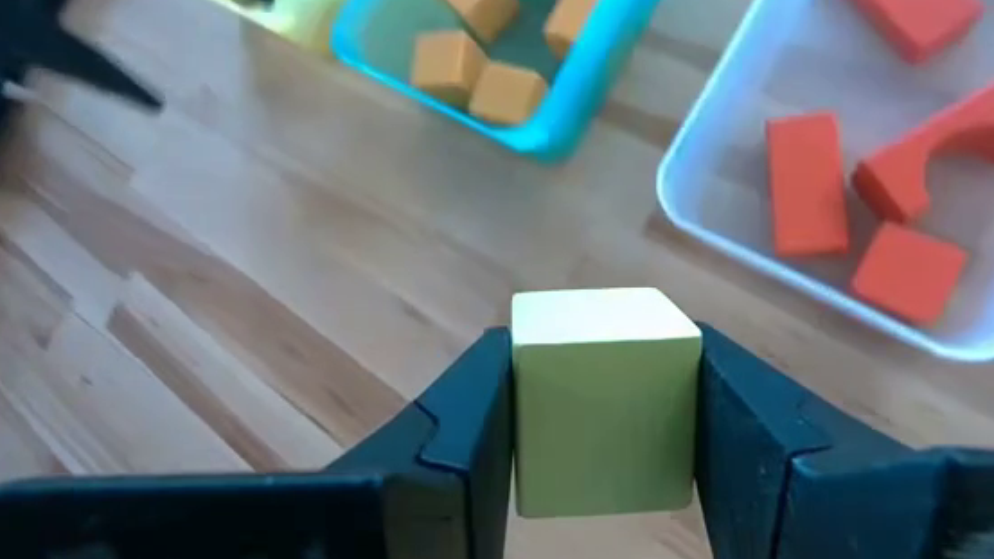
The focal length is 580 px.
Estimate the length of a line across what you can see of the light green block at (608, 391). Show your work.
True size ≈ 4.0 cm
Endpoints: (605, 290), (612, 513)
Apparent size = √((612 - 605)² + (513 - 290)²) = 223 px
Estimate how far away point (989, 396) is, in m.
0.241
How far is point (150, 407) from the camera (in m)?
0.372
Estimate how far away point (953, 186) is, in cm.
24.8
